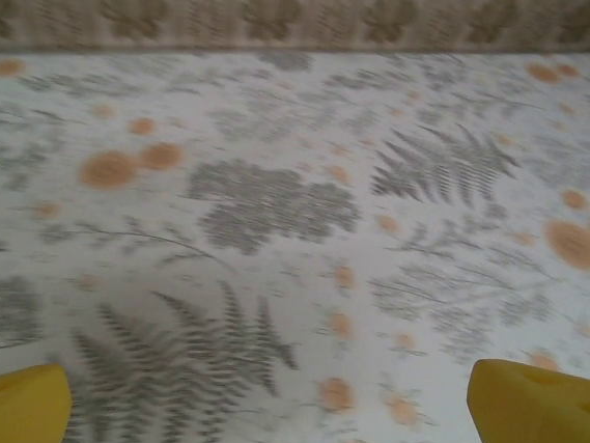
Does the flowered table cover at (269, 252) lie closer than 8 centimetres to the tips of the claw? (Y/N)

N

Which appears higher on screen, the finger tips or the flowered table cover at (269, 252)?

the flowered table cover at (269, 252)

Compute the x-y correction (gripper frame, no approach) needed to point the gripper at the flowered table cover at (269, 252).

right by 0.2 centimetres and down by 6.1 centimetres

